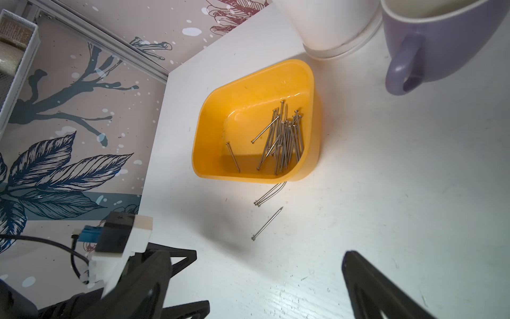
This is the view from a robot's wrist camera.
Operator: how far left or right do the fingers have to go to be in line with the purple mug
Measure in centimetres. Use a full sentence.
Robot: The TCP must translate sideways to align with the purple mug, by 13.3 centimetres right.
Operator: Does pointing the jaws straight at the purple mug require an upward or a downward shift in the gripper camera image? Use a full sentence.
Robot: In this camera frame, the fingers aim at the purple mug once they move up.
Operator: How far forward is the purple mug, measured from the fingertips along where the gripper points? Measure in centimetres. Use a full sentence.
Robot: Along where the gripper points, the separation between its tips and the purple mug is 9.6 centimetres.
